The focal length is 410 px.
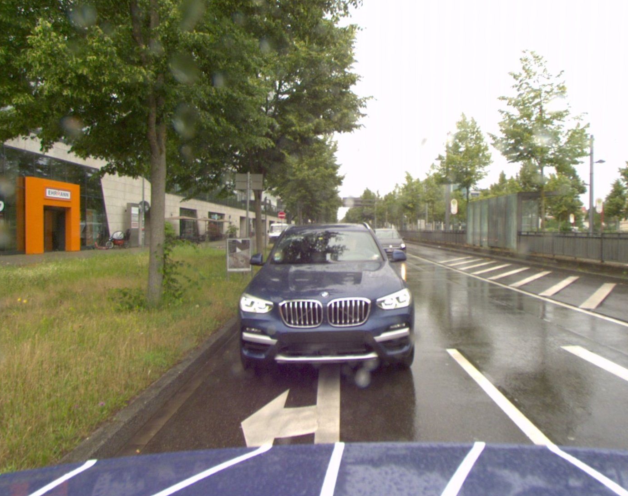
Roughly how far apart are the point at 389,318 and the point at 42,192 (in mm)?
24572

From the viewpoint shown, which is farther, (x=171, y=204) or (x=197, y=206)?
(x=197, y=206)

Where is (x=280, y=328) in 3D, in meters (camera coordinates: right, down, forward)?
(-0.28, 0.72, 3.76)

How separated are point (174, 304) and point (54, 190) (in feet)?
68.6

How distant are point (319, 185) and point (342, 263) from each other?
95.7 ft

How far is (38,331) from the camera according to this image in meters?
6.00

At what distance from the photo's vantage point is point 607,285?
1075 cm

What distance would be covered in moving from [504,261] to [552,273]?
4.23m

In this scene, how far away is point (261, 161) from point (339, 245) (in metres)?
11.3

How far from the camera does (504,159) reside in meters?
16.0

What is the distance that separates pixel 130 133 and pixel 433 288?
8268 millimetres

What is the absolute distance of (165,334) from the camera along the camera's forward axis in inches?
234

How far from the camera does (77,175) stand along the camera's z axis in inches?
1812

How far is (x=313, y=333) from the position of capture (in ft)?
12.2

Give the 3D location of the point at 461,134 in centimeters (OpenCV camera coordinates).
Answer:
(944, -716, 2538)

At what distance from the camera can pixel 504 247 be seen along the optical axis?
1940cm

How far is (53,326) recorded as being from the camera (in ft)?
21.6

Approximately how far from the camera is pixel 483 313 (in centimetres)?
787

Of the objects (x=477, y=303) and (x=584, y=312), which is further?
(x=477, y=303)

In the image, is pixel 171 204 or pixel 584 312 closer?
pixel 584 312

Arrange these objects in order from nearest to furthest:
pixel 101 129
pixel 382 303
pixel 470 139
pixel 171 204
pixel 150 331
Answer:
pixel 382 303, pixel 150 331, pixel 101 129, pixel 470 139, pixel 171 204

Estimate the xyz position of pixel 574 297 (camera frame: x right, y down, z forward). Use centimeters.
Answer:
(605, 114, 921)

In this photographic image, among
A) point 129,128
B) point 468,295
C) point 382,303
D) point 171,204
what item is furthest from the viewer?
point 171,204
